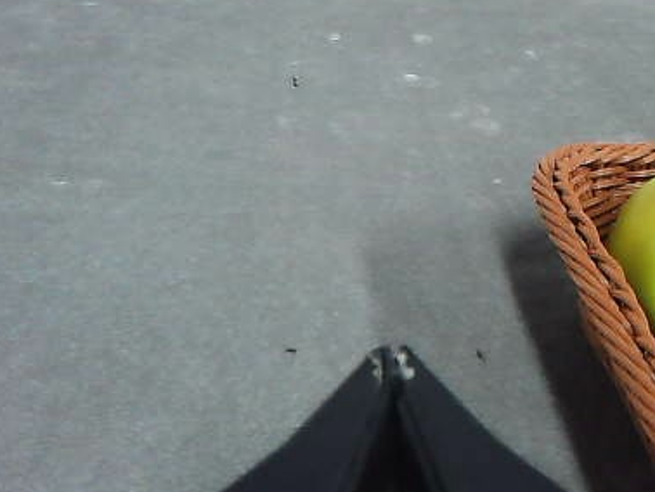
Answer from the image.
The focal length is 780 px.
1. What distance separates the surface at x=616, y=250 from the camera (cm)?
The estimated depth of the surface at x=616, y=250 from the camera is 27.1 cm.
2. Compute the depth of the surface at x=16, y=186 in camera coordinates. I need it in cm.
From the lens, the surface at x=16, y=186 is about 40.1 cm away.
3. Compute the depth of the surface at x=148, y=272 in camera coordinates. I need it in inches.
The surface at x=148, y=272 is at a depth of 13.7 in.
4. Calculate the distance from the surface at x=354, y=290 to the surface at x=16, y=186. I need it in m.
The 3D distance between the surface at x=354, y=290 and the surface at x=16, y=186 comes to 0.181 m.
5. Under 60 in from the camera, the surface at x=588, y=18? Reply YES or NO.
YES
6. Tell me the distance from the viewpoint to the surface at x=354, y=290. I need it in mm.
The distance between the lens and the surface at x=354, y=290 is 341 mm.
